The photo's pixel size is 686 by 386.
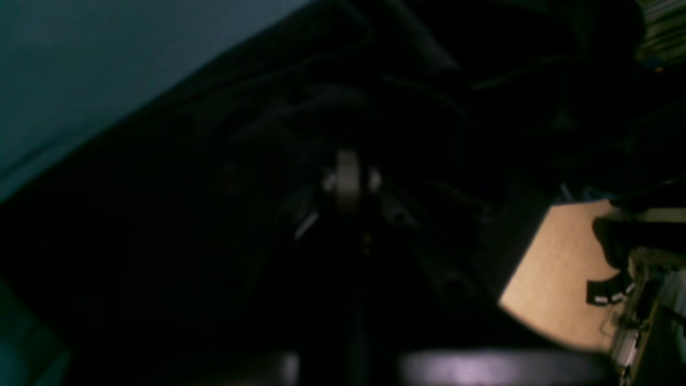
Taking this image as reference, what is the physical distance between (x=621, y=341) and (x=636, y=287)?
1.103 ft

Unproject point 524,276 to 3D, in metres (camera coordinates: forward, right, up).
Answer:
(1.381, 0.839, -0.382)

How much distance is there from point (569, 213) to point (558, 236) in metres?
0.152

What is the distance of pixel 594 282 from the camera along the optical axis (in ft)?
5.156

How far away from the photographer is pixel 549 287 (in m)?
1.441

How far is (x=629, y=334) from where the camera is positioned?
5.313 feet

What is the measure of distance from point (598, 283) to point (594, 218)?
0.357 m

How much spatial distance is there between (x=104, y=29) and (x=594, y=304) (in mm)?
2145

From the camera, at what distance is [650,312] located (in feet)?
5.358

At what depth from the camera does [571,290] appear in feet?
4.937

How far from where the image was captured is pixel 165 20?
13.1 cm

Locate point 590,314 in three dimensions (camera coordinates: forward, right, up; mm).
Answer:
(1554, 1308, -640)

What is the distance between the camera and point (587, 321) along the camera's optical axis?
1540 millimetres

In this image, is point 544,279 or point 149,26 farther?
point 544,279

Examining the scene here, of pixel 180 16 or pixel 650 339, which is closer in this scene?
pixel 180 16

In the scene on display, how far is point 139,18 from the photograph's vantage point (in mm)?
127

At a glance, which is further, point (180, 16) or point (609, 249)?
point (609, 249)

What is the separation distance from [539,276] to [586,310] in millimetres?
417

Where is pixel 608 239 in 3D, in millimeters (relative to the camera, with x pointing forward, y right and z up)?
(1652, 1491, -249)

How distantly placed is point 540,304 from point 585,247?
45.6cm

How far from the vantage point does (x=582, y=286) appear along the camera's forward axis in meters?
1.539
